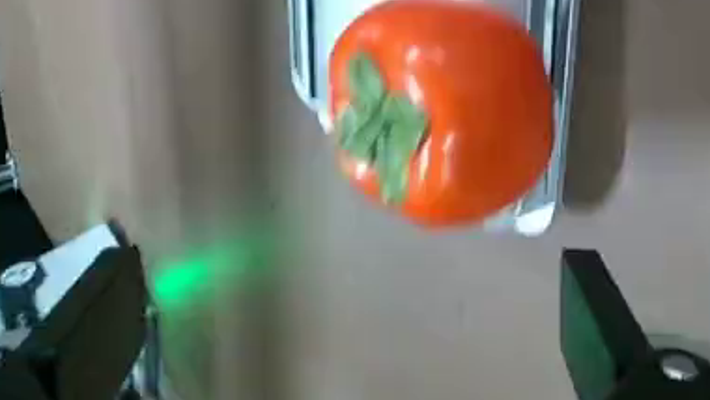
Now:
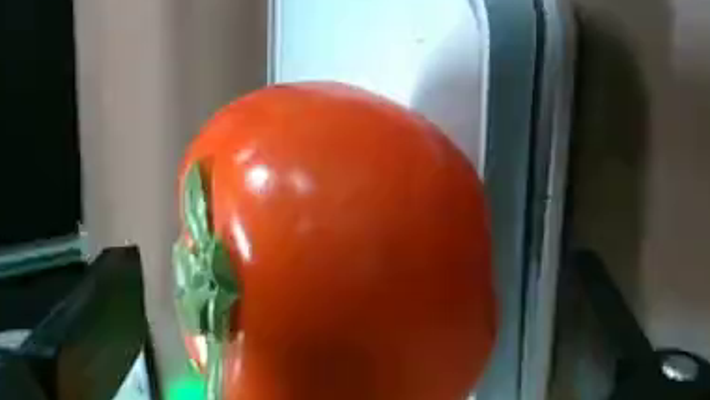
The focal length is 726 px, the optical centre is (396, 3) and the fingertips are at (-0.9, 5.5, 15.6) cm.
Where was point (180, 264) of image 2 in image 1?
[340, 123]
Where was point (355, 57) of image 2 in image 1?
out of view
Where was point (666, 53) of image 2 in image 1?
out of view
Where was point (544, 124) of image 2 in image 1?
[563, 11]
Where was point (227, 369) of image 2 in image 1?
[410, 170]
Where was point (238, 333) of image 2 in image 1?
[424, 144]
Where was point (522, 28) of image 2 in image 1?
out of view
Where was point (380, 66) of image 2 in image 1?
out of view
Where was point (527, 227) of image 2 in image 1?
[553, 78]
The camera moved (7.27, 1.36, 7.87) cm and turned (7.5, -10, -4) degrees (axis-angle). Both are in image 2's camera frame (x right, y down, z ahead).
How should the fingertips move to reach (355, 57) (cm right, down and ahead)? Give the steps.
Match in image 1: out of view, so can't triangulate
Depth ~ 23.6 cm
Right of the camera = (x - centre x) * depth / focal length = (355 - 396) * 23.6 / 726 = -1.3 cm
Down from the camera = (y - centre y) * depth / focal length = (57 - 3) * 23.6 / 726 = 1.8 cm
Offset = (right, down, depth) - fingertips = (-1.3, 1.8, 23.6) - (-0.9, 5.5, 15.6) = (-0.4, -3.7, 8.0) cm
Is that point where the fingertips would close? no
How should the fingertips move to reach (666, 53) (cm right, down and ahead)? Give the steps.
Match in image 1: out of view, so can't triangulate
Depth ~ 17.2 cm
Right of the camera = (x - centre x) * depth / focal length = (666 - 396) * 17.2 / 726 = 6.4 cm
Down from the camera = (y - centre y) * depth / focal length = (53 - 3) * 17.2 / 726 = 1.2 cm
Offset = (right, down, depth) - fingertips = (6.4, 1.2, 17.2) - (-0.9, 5.5, 15.6) = (7.3, -4.3, 1.6) cm
Is that point where the fingertips would close? no
